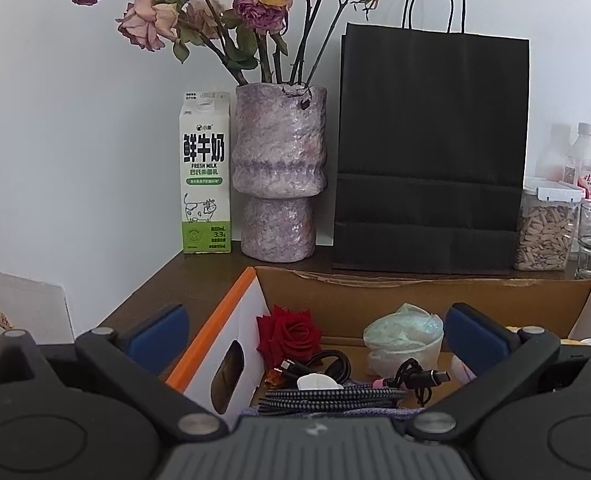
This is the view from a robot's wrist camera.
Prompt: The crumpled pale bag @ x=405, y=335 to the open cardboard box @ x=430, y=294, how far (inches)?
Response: Roughly 2.8 in.

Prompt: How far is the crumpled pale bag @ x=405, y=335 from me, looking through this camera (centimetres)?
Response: It's about 27.4 cm away.

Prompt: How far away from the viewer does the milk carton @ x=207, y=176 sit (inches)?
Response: Close to 21.8 in.

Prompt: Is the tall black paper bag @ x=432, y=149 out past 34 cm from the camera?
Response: yes

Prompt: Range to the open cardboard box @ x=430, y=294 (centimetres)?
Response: That's 33.3 cm.

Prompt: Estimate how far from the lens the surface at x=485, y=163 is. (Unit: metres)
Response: 0.477 m from the camera.

